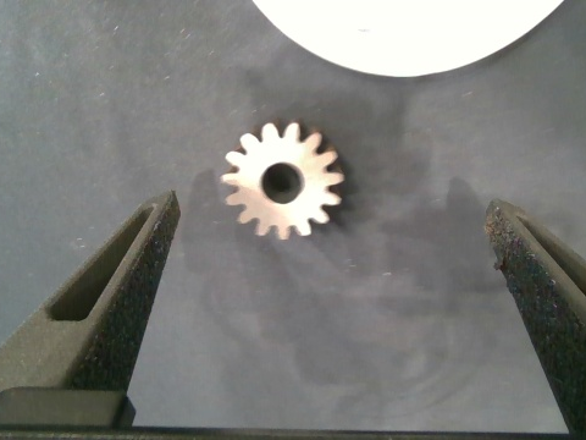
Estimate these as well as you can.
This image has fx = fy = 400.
* **farther target (the spot at (x=415, y=171), the spot at (x=227, y=330)):** the spot at (x=227, y=330)
* **viewer distance to the spot at (x=199, y=384):** 0.199 m
* **distance between the spot at (x=64, y=146) and the spot at (x=227, y=330):** 0.106 m
* **line length the spot at (x=415, y=171) to the spot at (x=101, y=229):** 0.135 m
* **the spot at (x=101, y=229) observed depth:** 0.172 m
